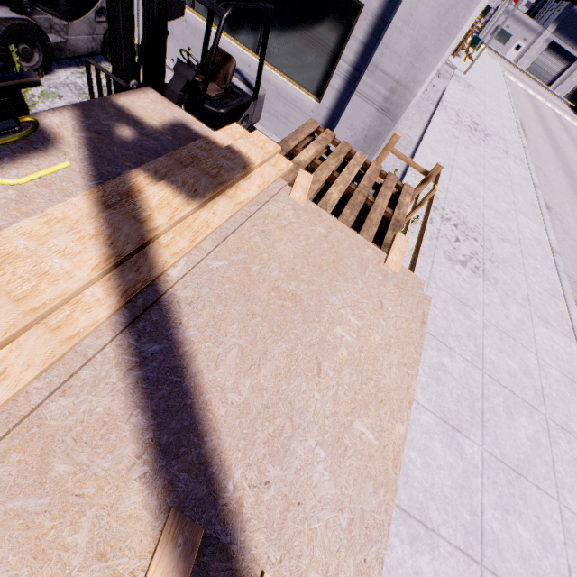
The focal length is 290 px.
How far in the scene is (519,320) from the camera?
5.88 m

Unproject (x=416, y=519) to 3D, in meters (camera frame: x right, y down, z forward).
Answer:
(1.33, 2.42, 3.02)

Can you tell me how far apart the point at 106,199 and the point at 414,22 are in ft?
16.2

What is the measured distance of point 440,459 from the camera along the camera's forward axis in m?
3.50

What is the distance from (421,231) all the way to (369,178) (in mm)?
1071

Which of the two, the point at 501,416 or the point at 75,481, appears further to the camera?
the point at 501,416

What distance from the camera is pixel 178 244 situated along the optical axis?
1728 millimetres

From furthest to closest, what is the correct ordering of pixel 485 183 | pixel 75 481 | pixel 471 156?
pixel 471 156 > pixel 485 183 > pixel 75 481

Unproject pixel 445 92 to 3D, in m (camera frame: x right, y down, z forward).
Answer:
(8.19, -10.21, 15.02)

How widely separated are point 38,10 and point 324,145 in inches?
189

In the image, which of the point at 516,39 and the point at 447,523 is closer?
the point at 447,523

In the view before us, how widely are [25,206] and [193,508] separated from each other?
169 cm

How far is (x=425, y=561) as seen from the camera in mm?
2838

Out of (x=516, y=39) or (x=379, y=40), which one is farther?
(x=516, y=39)

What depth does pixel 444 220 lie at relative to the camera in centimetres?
702

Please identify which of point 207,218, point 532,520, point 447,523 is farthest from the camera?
point 532,520

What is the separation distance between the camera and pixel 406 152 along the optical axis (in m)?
8.80

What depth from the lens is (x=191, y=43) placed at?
582cm

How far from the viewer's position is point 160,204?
1756 millimetres

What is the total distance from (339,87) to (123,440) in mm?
6035

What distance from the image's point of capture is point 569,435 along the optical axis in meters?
4.60

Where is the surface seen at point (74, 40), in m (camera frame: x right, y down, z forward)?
(-3.47, -4.03, 4.68)

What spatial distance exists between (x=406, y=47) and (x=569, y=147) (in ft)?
95.7
